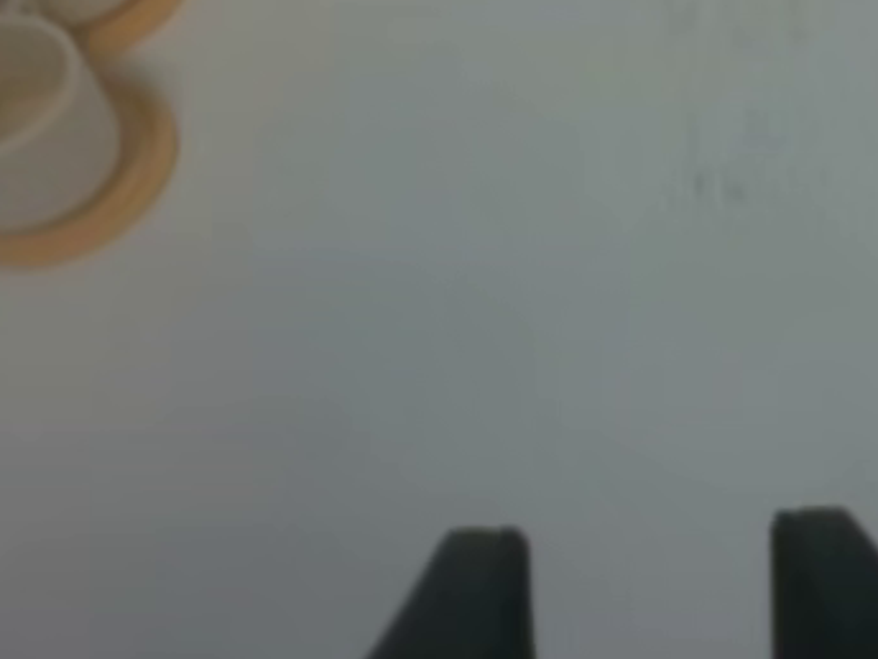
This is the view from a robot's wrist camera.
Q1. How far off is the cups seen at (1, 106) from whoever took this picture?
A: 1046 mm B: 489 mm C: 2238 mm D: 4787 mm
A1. B

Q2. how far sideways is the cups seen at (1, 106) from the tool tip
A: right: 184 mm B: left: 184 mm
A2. B

